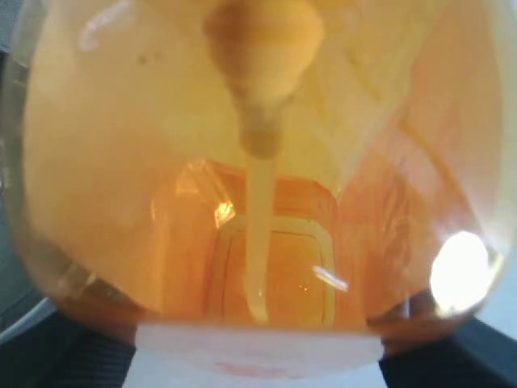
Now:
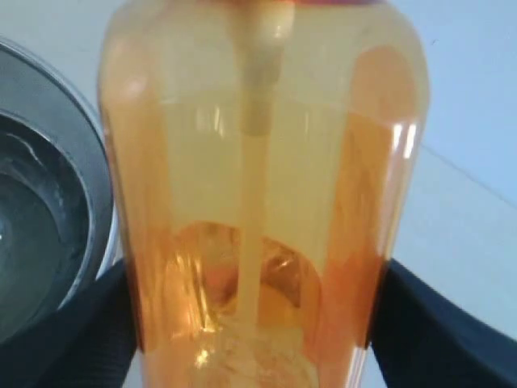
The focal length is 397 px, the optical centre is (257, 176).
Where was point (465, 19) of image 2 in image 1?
out of view
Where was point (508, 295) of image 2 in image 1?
out of view
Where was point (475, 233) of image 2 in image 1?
out of view
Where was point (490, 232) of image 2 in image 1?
out of view
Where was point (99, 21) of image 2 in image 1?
out of view
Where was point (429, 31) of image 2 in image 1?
out of view
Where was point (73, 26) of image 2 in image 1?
out of view
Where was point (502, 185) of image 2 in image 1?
out of view
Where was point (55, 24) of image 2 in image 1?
out of view
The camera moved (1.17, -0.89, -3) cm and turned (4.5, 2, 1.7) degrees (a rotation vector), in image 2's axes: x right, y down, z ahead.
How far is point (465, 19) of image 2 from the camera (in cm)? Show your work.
Match in image 1: out of view, so can't triangulate
Depth: about 34.5 cm
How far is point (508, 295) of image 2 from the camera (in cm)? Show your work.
Match in image 1: out of view, so can't triangulate
Depth: about 39.6 cm
